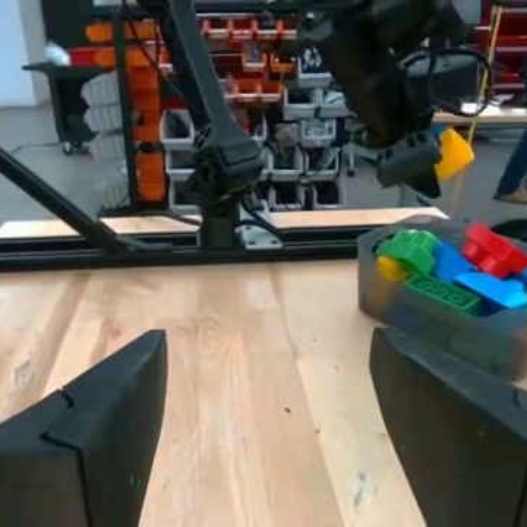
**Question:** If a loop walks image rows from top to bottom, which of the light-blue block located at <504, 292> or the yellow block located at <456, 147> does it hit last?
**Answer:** the light-blue block

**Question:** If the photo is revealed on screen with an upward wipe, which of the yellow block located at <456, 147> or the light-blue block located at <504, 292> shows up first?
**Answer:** the light-blue block

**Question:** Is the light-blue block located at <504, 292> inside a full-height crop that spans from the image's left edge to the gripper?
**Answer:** no

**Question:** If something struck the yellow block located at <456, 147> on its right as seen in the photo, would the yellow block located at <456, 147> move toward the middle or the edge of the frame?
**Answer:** the middle

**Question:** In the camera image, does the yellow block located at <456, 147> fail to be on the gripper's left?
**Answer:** yes

